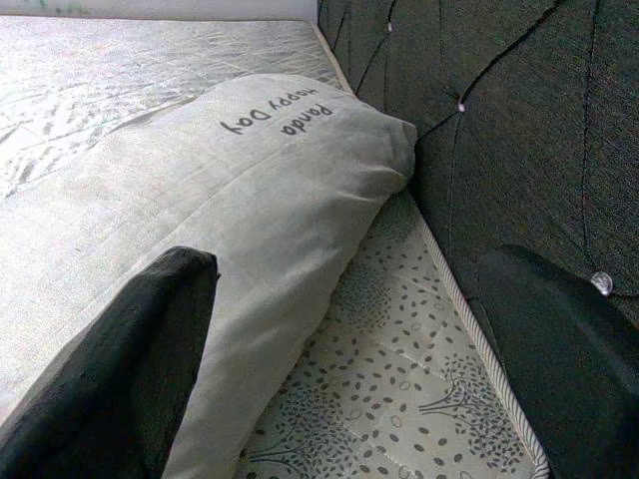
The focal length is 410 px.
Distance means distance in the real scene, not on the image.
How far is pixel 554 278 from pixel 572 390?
20mm

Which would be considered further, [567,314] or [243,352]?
[243,352]

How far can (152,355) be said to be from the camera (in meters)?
0.064

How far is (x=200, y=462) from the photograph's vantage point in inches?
9.62

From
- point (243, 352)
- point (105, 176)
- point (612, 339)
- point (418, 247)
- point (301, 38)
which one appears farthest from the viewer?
point (301, 38)

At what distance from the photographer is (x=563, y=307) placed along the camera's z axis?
0.072 metres

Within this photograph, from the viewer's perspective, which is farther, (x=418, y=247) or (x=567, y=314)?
(x=418, y=247)

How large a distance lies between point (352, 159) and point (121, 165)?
9.36 inches

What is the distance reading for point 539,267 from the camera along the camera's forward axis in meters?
0.084

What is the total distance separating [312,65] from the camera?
100.3cm

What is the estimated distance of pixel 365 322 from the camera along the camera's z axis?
44.9cm

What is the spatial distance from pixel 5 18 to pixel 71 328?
1321 mm

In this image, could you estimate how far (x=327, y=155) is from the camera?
434mm

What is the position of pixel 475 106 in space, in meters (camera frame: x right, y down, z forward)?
(0.160, -0.139, 0.429)

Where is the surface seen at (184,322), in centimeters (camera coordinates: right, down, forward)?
(-2.7, 1.6, 7.8)

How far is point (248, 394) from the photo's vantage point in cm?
28.2

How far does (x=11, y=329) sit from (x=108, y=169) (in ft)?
0.512

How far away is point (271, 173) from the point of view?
1.243 ft

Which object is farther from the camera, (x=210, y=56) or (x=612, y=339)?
(x=210, y=56)

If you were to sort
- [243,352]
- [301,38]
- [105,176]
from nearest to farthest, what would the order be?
[243,352] < [105,176] < [301,38]

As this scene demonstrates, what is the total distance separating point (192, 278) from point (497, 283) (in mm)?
69

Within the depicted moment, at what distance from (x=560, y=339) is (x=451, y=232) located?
0.442 m

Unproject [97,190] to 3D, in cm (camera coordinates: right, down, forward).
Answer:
(-18.8, -3.9, 33.4)
